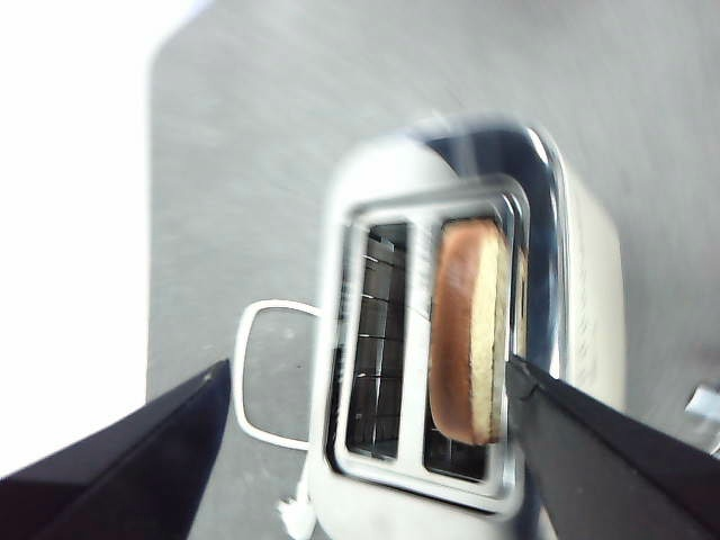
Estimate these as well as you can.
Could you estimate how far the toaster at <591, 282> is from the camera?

roughly 0.302m

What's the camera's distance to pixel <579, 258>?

roughly 0.278m

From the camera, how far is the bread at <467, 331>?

roughly 0.237m

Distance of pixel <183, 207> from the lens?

roughly 0.743m

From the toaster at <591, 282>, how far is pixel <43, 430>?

roughly 0.673m

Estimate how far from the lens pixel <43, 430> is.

roughly 0.649m

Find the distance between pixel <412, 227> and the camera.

roughly 0.316m

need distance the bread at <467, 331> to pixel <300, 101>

roughly 0.490m

